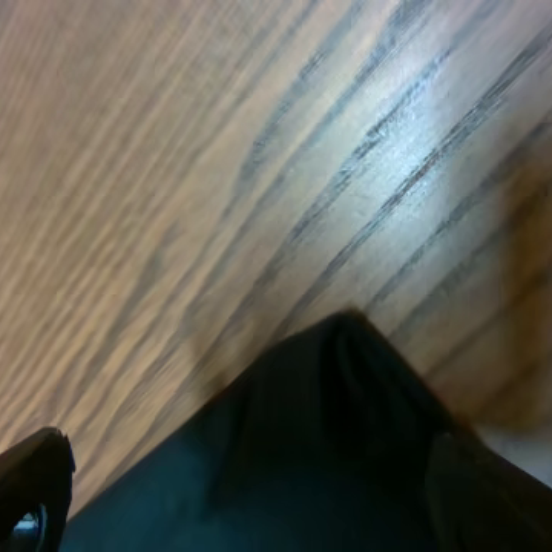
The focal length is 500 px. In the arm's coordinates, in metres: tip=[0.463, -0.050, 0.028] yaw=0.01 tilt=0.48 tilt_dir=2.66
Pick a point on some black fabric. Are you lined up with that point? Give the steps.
Black fabric: at (289, 473)
Going straight down, the gripper lands at: (298, 396)
Error right in the picture ≈ -0.002 m
Error up in the picture ≈ -0.023 m
Picture right, in the arm's axes = (cos(yaw), sin(yaw)) = (cos(0.01), sin(0.01)) = (1.000, 0.010)
Picture up, in the arm's axes = (-sin(yaw), cos(yaw)) = (-0.010, 1.000)
Move = error right * picture right + error up * picture up = -0.002 * (1.000, 0.010) + (-0.023) * (-0.010, 1.000) = (-0.002, -0.023) m
Goal = tip + move = (0.463, -0.050) + (-0.002, -0.023) = (0.461, -0.073) m
Length of the move = sqrt((-0.002)^2 + (-0.023)^2) = 0.023 m
Lined up (within 0.02 m)? 0.023 >= 0.02, so no
